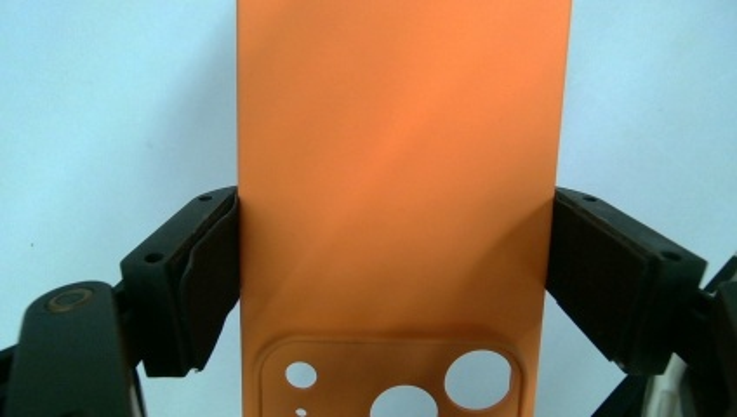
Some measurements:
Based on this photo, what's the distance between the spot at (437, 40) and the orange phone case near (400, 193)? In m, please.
Just about 0.033 m.
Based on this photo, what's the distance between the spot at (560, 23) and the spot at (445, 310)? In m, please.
Just about 0.067 m.
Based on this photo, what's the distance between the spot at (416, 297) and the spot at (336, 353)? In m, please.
Just about 0.023 m.
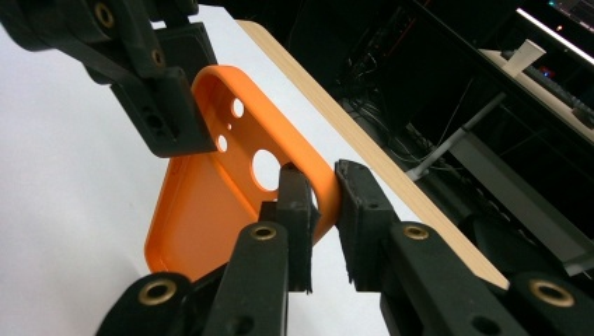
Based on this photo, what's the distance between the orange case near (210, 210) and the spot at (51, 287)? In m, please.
Just about 0.133 m.
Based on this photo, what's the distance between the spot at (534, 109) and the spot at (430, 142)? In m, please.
Just about 1.036 m.
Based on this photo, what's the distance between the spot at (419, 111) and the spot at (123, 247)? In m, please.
Just about 1.617 m.
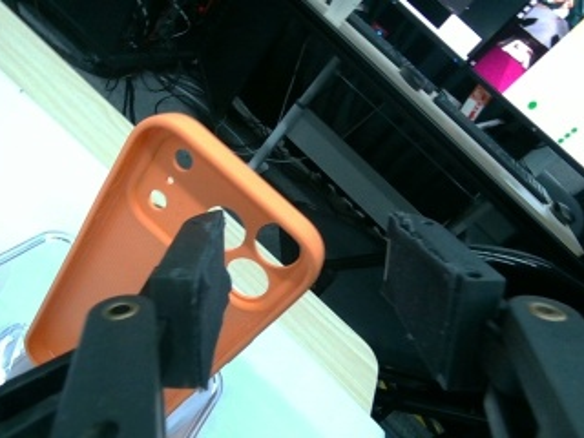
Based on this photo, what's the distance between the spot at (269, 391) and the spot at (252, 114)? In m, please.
Just about 1.774 m.
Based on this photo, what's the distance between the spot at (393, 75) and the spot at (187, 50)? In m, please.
Just about 1.203 m.
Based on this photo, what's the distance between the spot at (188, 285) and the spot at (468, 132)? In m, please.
Just about 1.275 m.
